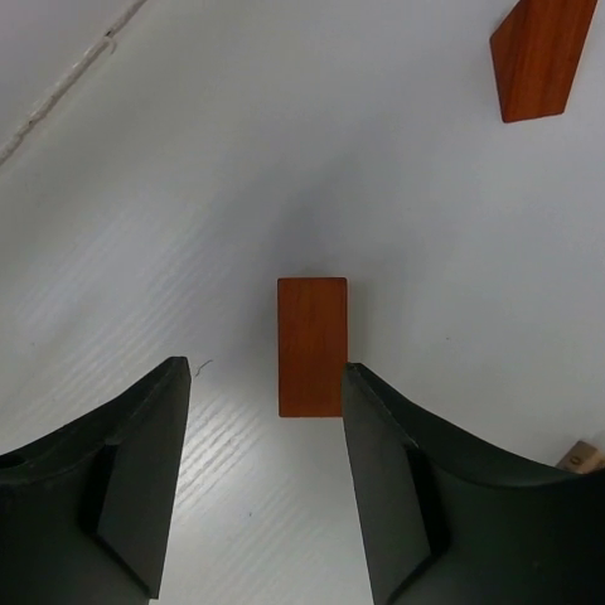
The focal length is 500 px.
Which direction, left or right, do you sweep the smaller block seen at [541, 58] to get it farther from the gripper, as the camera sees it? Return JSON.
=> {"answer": "right"}
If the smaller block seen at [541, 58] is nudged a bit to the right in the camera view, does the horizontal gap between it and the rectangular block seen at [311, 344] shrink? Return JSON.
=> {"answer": "no"}
